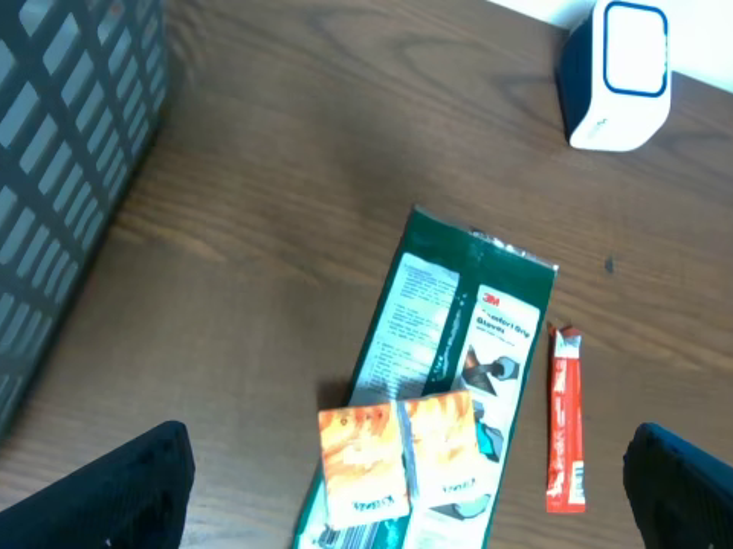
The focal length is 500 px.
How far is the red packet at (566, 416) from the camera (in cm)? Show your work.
True size: about 15.0 cm
Edge pixels: (566, 327), (566, 513)
Size in pixels = 513 - 327 = 186 px
Distance from the camera = focal length * true size / size in pixels = 500 * 15.0 / 186 = 40.3 cm
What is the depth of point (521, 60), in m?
0.52
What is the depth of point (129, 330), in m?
0.35
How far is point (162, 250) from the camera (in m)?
0.38
